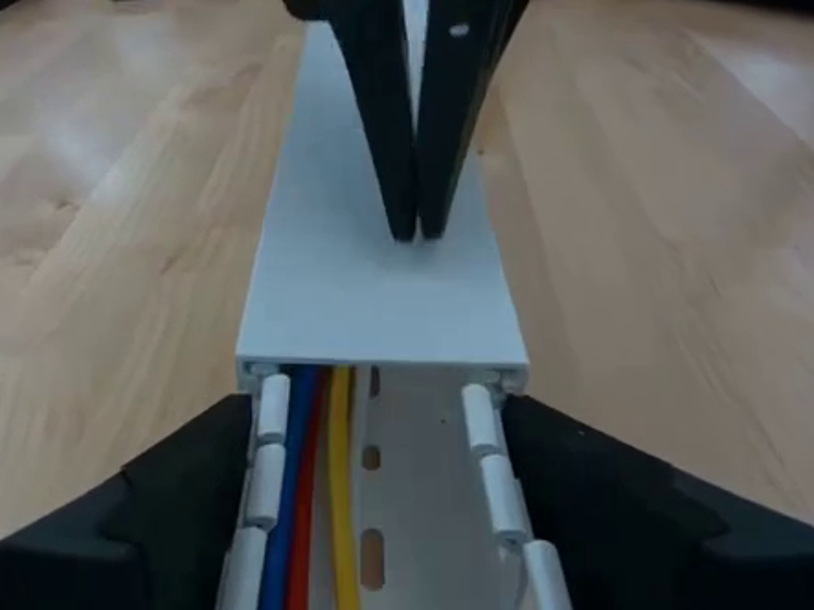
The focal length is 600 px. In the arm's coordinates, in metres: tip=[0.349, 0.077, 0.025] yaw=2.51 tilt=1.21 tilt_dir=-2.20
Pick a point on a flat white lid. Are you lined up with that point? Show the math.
Flat white lid: pixel (379, 258)
Spot straight below the gripper: (382, 421)
Offset right in the image ≈ 0.001 m
Offset up in the image ≈ 0.027 m
Image right, in the arm's axes = (cos(yaw), sin(yaw)) = (cos(2.51), sin(2.51)) = (-0.807, 0.590)
Image up, in the arm's axes = (-sin(yaw), cos(yaw)) = (-0.590, -0.807)
Move = offset right * image right + offset up * image up = 0.001 * (-0.807, 0.590) + 0.027 * (-0.590, -0.807) = (-0.017, -0.021) m
Target = tip + move = (0.349, 0.077) + (-0.017, -0.021) = (0.332, 0.056) m
Length of the move = sqrt((-0.017)^2 + (-0.021)^2) = 0.027 m
Lined up (within 0.02 m)? 0.027 >= 0.02, so no
